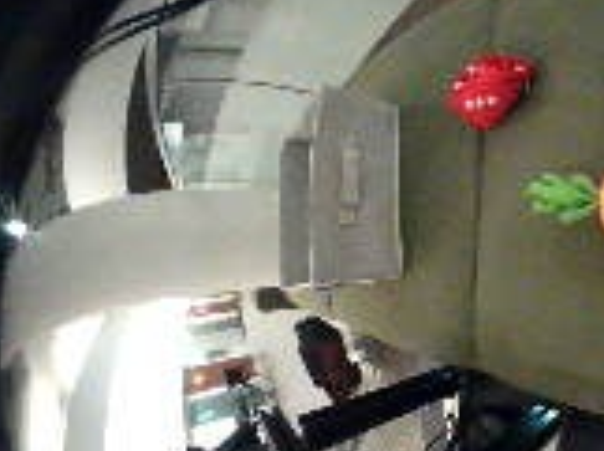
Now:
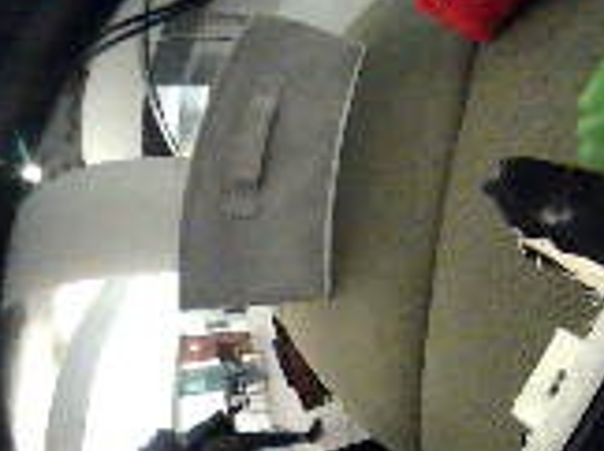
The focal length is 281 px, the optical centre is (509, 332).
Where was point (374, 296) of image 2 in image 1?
[441, 266]
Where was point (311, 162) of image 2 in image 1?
[383, 190]
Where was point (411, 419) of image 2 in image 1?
[468, 331]
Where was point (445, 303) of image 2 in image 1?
[487, 261]
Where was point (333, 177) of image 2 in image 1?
[397, 200]
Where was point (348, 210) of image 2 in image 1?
[413, 221]
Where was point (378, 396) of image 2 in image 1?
[444, 325]
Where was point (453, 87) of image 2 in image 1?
[477, 156]
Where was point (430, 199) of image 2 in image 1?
[473, 214]
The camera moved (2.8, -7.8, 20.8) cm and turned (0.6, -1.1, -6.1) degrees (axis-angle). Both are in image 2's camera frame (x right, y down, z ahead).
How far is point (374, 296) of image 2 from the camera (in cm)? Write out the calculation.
In image 1: (441, 266)
Lens distortion: too large to triangulate
Estimated depth ≈ 22.7 cm
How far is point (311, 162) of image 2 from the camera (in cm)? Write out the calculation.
In image 1: (383, 190)
Lens distortion: too large to triangulate
Estimated depth ≈ 22.8 cm
